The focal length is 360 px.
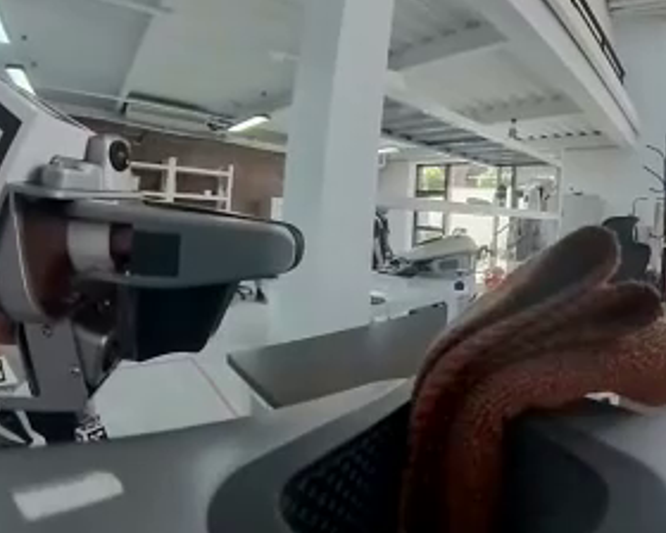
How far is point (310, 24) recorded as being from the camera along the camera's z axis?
1.180 m

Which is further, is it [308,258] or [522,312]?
[308,258]

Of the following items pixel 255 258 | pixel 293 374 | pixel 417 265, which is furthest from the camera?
pixel 417 265

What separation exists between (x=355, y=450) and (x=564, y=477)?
46 mm

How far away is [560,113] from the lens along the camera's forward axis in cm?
382.2

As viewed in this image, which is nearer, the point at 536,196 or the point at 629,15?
the point at 536,196

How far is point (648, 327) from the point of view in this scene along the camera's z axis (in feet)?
0.212

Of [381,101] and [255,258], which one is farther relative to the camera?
[381,101]

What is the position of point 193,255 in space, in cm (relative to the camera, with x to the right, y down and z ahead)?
(-6.2, -0.4, 16.6)

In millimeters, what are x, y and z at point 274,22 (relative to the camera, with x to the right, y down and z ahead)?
(-673, -2196, 2991)

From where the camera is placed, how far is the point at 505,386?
0.076 m

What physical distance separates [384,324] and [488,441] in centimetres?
105.0

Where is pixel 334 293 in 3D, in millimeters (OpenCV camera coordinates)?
(3, 91, 1231)

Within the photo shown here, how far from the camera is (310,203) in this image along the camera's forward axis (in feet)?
3.887

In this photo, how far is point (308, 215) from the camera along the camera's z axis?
1.199 m

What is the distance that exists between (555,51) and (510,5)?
74.0cm

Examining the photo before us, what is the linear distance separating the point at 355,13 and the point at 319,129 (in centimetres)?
43.9

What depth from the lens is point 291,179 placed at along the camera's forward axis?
1.273 m

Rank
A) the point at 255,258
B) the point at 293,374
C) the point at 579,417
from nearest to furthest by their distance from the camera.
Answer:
1. the point at 579,417
2. the point at 255,258
3. the point at 293,374

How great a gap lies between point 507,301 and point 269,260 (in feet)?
0.372

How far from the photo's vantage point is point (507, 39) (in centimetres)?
218.4

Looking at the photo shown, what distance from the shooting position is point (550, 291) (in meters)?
0.081

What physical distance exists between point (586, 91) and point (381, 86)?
118.21 inches
